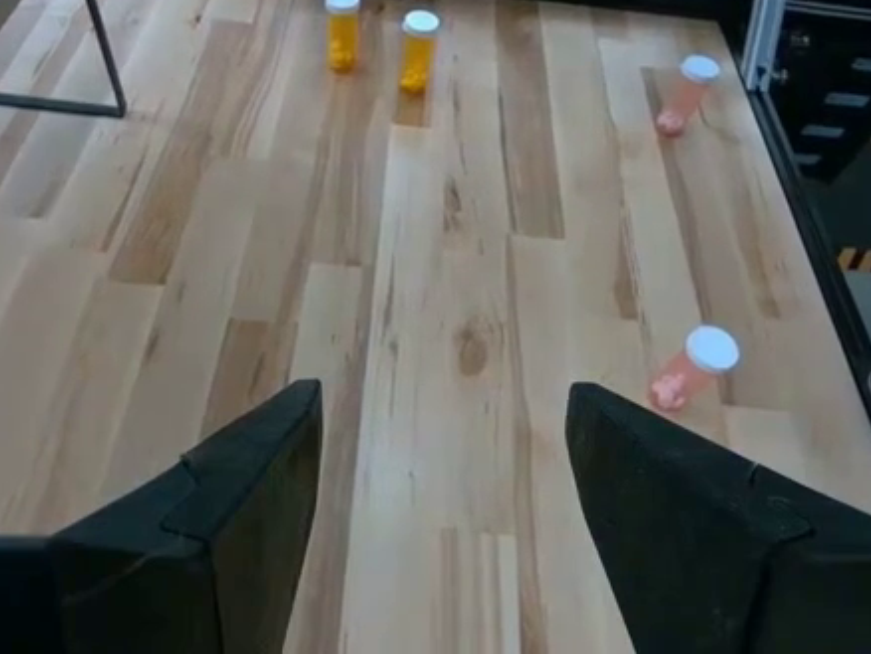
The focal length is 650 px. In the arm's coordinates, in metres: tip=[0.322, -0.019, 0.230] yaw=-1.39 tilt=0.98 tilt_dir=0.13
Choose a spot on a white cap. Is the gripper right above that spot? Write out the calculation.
White cap: at (708, 342)
Going straight down, the gripper lands at: (380, 641)
Offset right in the picture ≈ 0.173 m
Offset up in the picture ≈ 0.139 m
Picture right, in the arm's axes = (cos(yaw), sin(yaw)) = (cos(-1.39), sin(-1.39)) = (0.180, -0.984)
Picture up, in the arm's axes = (-sin(yaw), cos(yaw)) = (0.984, 0.180)
Move = offset right · picture right + offset up · picture up = 0.173 · (0.180, -0.984) + 0.139 · (0.984, 0.180) = (0.168, -0.145) m
Goal = tip + move = (0.322, -0.019) + (0.168, -0.145) = (0.490, -0.164) m
Length of the move = √(0.168² + (-0.145)²) = 0.222 m
Lined up (within 0.02 m)? 0.222 ≥ 0.02, so no
